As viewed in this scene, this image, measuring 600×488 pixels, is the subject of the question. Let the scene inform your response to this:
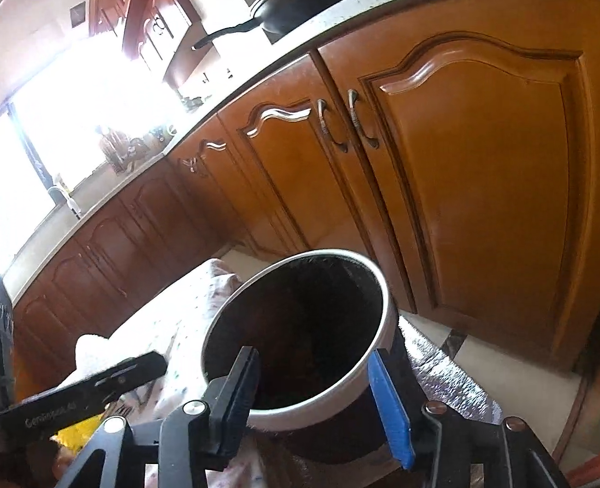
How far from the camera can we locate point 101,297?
1.36 m

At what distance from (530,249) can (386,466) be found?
39.2 centimetres

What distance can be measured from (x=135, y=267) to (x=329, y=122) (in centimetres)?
145.4

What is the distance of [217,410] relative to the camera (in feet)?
0.24

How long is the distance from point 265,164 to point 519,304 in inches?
27.97

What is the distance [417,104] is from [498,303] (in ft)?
1.33

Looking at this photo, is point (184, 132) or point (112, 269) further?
point (112, 269)

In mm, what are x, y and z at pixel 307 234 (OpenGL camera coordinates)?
(24, 30, -883)

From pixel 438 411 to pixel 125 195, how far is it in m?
1.71

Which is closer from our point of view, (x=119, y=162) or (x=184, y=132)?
(x=184, y=132)

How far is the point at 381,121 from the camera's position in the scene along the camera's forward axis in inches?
16.69

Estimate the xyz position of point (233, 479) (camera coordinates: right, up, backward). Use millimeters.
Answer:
(-58, -190, -168)

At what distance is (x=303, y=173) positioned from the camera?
67.8cm

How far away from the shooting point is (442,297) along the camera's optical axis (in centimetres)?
59.6

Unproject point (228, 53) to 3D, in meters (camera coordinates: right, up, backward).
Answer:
(-0.305, 0.823, -0.985)

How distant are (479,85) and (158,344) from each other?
0.58 m

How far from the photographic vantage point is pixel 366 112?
42.8 cm

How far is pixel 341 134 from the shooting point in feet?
1.63

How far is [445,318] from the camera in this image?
62.5 cm

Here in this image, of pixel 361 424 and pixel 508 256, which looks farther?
pixel 508 256

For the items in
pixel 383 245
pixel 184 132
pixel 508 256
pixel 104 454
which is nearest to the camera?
pixel 104 454

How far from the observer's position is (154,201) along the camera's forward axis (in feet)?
4.90

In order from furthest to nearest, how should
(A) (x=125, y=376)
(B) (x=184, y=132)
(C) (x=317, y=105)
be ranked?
(B) (x=184, y=132) > (C) (x=317, y=105) > (A) (x=125, y=376)
